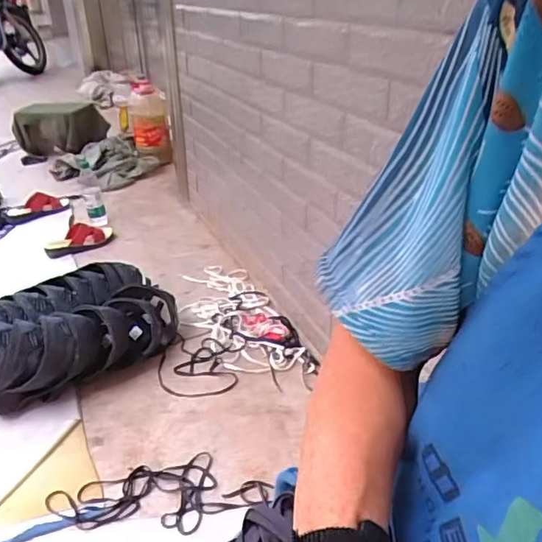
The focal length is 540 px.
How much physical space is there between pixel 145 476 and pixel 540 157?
2.937 ft

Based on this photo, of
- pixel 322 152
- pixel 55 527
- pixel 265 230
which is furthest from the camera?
pixel 265 230

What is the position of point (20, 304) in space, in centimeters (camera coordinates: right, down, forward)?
(-60.4, 8.1, 126.6)

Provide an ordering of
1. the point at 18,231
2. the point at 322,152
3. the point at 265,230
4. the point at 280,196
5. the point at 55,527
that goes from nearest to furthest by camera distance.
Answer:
the point at 55,527, the point at 322,152, the point at 280,196, the point at 265,230, the point at 18,231

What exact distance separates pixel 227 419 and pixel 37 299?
1.858 ft

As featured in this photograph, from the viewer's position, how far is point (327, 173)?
3.478ft

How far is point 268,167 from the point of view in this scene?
1.359 metres

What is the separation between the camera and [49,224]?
200.2cm

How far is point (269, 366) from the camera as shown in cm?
123.4

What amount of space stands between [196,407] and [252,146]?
2.329 ft

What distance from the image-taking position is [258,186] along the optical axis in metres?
1.444

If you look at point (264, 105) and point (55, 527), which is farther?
point (264, 105)

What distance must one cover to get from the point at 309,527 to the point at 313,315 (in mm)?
994

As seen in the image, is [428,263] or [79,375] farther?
[79,375]

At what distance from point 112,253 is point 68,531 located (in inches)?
45.59

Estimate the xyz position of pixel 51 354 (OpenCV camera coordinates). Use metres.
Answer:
(-0.443, 0.169, 1.057)

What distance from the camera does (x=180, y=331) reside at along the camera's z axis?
1370 millimetres

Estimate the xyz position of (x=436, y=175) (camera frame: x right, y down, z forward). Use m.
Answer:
(0.079, -0.045, 0.269)

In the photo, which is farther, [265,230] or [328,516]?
[265,230]

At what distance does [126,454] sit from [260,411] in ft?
0.929

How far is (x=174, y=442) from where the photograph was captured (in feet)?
3.383

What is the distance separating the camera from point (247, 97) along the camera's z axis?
1448 mm

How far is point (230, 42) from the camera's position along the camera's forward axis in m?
1.528
